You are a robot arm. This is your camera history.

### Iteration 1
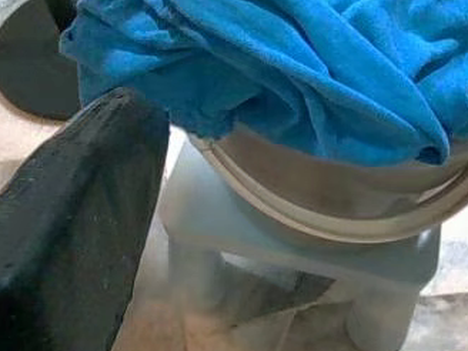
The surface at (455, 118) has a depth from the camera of 267 mm.
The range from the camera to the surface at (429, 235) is 585 mm.

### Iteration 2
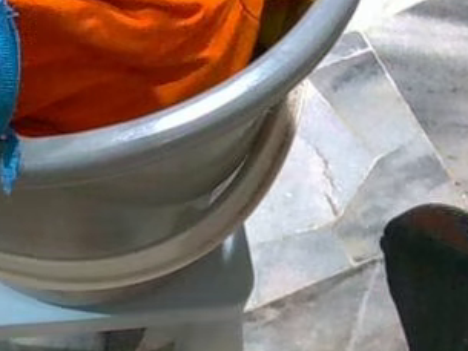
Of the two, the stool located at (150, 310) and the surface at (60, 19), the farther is the stool located at (150, 310).

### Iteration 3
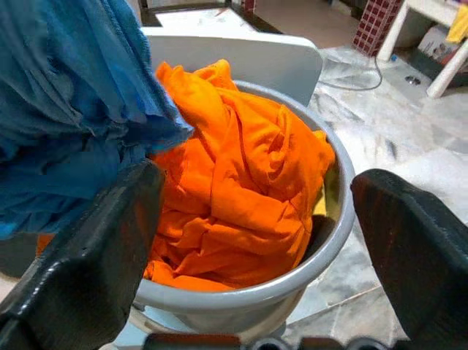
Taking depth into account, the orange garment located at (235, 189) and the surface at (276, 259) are 84 mm apart.
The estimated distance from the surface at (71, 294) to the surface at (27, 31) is 115 mm.
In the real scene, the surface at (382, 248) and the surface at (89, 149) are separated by 186 mm, point to point.
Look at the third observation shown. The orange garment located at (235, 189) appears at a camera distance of 275 mm.
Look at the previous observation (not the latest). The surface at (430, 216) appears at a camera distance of 102 mm.
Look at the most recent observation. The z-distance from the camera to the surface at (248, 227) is 274 mm.
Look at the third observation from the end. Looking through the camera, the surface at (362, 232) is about 399 mm away.
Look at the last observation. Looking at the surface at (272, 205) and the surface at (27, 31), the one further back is the surface at (272, 205).
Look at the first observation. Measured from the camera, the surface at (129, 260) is 91 mm away.
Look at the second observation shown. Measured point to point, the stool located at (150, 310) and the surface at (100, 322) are 46 mm apart.
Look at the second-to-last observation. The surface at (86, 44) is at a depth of 253 mm.
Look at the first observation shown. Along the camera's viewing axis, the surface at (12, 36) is 1052 mm out.
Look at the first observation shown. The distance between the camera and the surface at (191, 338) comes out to 846 mm.
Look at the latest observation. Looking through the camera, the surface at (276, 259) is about 293 mm away.
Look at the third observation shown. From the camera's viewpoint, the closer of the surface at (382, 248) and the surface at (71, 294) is the surface at (71, 294).
